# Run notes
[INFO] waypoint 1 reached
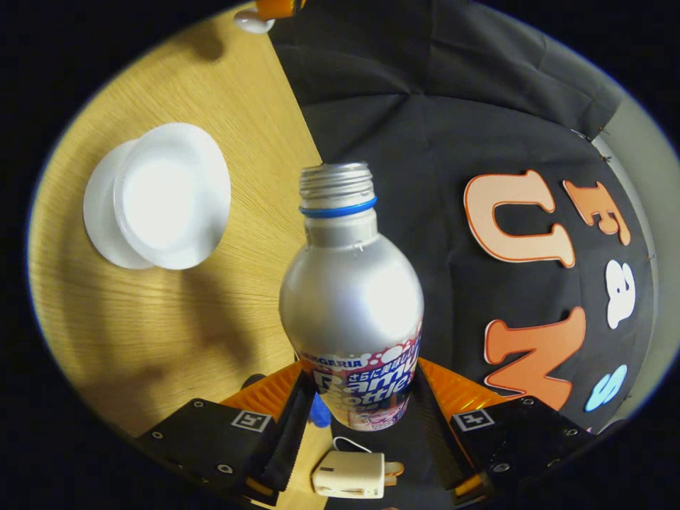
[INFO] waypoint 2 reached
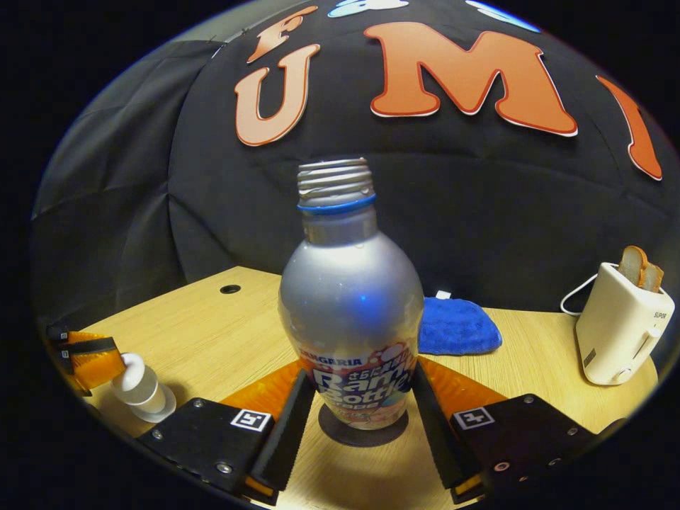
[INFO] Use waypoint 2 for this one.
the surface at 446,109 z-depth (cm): 24.6
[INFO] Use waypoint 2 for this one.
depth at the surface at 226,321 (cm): 36.0
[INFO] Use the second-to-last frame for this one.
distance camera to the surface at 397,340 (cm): 7.3
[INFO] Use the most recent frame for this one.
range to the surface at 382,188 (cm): 34.8
